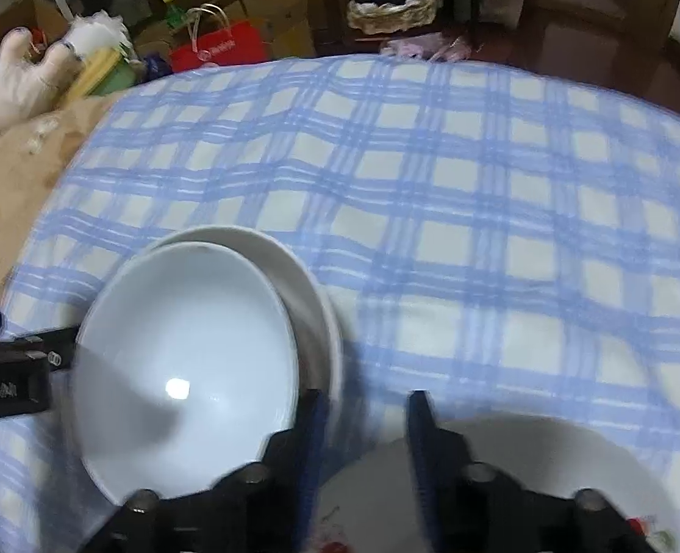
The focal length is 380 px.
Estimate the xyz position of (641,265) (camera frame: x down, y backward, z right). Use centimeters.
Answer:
(-1.1, -17.5, 18.2)

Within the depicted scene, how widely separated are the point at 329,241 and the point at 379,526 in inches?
5.73

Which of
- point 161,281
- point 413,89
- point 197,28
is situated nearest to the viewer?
point 161,281

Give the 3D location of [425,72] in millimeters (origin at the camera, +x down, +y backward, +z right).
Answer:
(-177, -284, 70)

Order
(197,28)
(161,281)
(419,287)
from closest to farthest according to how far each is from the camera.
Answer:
(161,281) < (419,287) < (197,28)

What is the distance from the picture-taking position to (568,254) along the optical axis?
188 millimetres

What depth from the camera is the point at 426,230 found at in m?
0.209

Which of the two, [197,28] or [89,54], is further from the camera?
[197,28]

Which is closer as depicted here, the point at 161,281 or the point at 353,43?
the point at 161,281

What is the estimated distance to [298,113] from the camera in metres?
0.273

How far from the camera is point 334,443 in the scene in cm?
16.3

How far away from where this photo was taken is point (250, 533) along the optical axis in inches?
2.29

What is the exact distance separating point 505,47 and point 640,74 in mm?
633

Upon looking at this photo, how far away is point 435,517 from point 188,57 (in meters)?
0.998

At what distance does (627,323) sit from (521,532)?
0.172 metres

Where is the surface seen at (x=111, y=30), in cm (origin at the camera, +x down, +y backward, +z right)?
(-65.3, -69.1, -60.5)

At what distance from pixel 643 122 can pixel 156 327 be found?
380 mm

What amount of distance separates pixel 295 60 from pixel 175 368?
1.020 ft

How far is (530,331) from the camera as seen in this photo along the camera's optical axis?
0.155m

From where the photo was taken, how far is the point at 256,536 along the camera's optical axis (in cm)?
6.0

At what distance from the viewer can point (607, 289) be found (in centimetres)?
17.6

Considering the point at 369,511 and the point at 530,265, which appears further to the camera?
the point at 530,265

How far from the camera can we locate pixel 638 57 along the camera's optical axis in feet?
3.431
